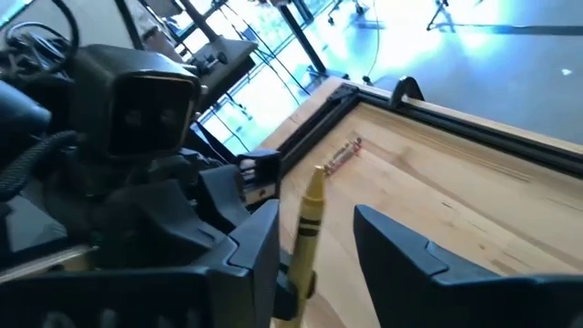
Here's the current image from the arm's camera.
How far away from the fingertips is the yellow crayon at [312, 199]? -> approx. 1.2 cm
